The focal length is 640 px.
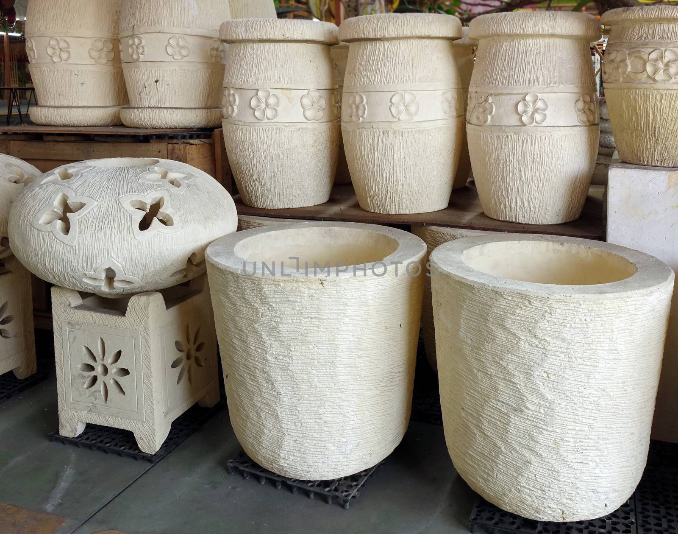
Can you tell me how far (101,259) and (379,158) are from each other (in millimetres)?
962

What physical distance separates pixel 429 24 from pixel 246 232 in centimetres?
88

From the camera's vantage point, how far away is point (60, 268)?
172 cm

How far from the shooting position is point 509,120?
194cm

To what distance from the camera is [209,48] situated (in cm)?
253

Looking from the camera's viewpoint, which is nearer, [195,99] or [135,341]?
[135,341]

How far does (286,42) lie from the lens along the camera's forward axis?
7.20ft

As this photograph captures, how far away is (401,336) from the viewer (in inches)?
65.2

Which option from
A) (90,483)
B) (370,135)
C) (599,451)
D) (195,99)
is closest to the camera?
(599,451)

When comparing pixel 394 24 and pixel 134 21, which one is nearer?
pixel 394 24

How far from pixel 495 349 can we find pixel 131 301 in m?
1.01

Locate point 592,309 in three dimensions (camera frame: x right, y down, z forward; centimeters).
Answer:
(52, 9, 130)

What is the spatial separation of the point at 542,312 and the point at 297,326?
56cm

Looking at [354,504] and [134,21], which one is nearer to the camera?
[354,504]

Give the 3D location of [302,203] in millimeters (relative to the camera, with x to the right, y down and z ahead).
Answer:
(-136, -237, 2391)

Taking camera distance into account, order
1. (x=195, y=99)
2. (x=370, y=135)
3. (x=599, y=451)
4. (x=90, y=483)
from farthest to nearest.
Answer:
(x=195, y=99) > (x=370, y=135) > (x=90, y=483) > (x=599, y=451)

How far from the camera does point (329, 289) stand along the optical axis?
1481 mm

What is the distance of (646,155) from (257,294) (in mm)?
1188

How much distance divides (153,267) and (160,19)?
1182mm

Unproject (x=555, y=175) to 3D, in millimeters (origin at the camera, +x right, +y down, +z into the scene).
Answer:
(670, -283, 1967)

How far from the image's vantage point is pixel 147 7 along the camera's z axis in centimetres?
245

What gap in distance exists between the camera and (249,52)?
2.21 meters

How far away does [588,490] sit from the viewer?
56.1 inches
